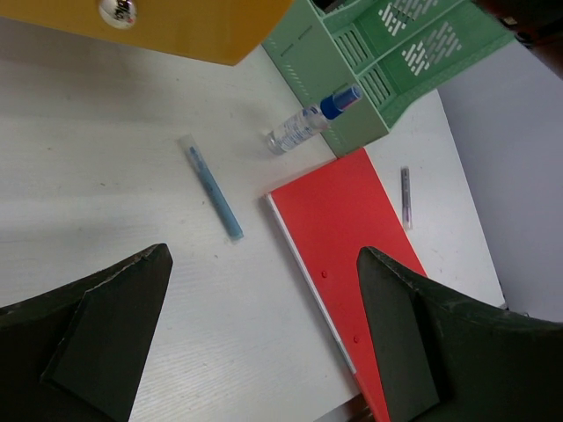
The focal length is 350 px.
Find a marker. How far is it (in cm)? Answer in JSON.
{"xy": [405, 178], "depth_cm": 60.4}
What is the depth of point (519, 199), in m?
0.761
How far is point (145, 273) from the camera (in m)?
0.126
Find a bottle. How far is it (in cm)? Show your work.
Location: (313, 119)
Edges: (308, 107), (322, 130)
Size in pixels = sqrt((322 - 308)^2 + (130 - 107)^2) = 27 px
True size: about 2.9 cm
Distance from the camera = focal length * true size / size in pixels = 350 * 2.9 / 27 = 37.6 cm
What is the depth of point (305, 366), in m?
0.374
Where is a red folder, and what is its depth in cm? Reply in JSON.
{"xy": [335, 211], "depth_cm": 45.1}
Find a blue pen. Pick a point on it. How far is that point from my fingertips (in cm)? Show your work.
Where the fingertips would meet: pixel (262, 253), depth: about 14.9 cm
Blue pen: pixel (188, 145), depth: about 35.5 cm
Forward = object depth - fingertip depth = 35.5 - 14.9 = 20.6 cm
Right of the fingertips: about -8.3 cm
Down from the fingertips: about -8.8 cm
Total distance = sqrt(forward^2 + right^2 + down^2) = sqrt(20.6^2 + (-8.3)^2 + (-8.8)^2) = 23.9 cm
